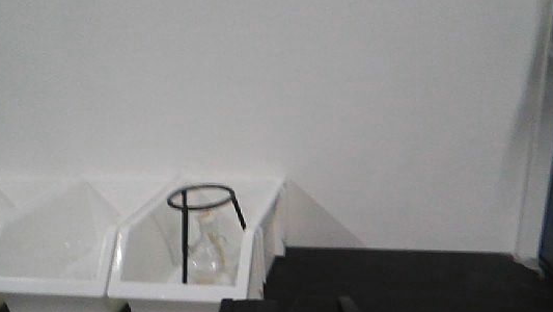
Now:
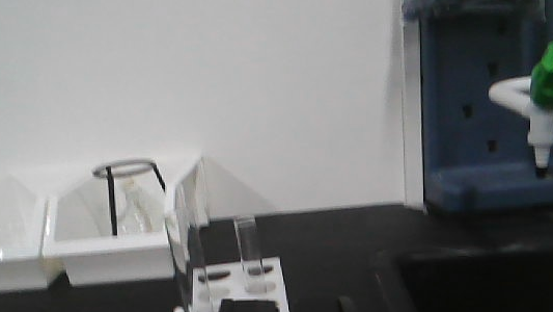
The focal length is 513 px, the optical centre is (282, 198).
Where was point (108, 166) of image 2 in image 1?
[184, 191]
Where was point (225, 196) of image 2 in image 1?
[306, 222]
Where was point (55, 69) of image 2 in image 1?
[135, 71]
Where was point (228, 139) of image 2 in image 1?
[316, 163]
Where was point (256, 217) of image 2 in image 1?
[337, 252]
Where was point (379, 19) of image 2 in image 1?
[515, 38]
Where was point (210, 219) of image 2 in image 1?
[286, 248]
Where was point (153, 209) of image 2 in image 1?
[227, 244]
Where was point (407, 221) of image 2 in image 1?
[520, 286]
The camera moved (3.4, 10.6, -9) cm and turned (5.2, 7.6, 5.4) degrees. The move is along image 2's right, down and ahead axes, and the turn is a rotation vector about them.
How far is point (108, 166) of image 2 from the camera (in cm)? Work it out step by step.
Same point in image 1: (184, 191)
Lens distortion: small
Corrected for the turn = (184, 191) rotated by (-5.2, -7.6, -5.4) degrees = (113, 251)
Shift in y = 251 - 166 = 85 px
Pixels from centre = 251 - 198 = 53 px
Depth = (focal length * move down - pixels from centre * move ahead) / shift = (513 * 10.6 - 53 * (-9)) / 85 = (5437.8 - (-477)) / 85 = 5914.8 / 85 = 69.6 cm
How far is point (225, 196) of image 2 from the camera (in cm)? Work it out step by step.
Same point in image 1: (306, 222)
Lens distortion: small
Corrected for the turn = (306, 222) rotated by (-5.2, -7.6, -5.4) degrees = (242, 270)
Shift in y = 270 - 196 = 74 px
Pixels from centre = 270 - 198 = 72 px
Depth = (focal length * move down - pixels from centre * move ahead) / shift = (513 * 10.6 - 72 * (-9)) / 74 = (5437.8 - (-648)) / 74 = 6085.8 / 74 = 82.2 cm
